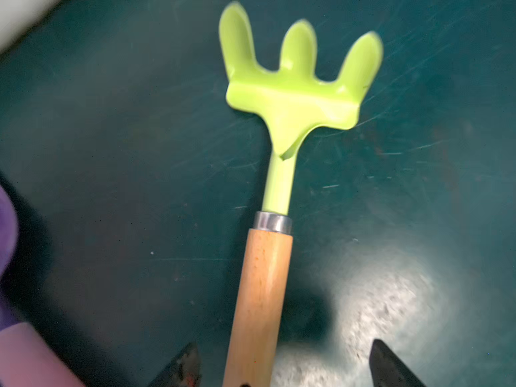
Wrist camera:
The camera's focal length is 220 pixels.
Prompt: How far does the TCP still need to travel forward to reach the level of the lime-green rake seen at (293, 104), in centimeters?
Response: 6.6

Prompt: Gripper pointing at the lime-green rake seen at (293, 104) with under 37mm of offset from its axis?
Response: No

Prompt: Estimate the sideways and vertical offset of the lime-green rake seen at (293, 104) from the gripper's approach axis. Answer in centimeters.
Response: right by 0.4, then up by 8.2

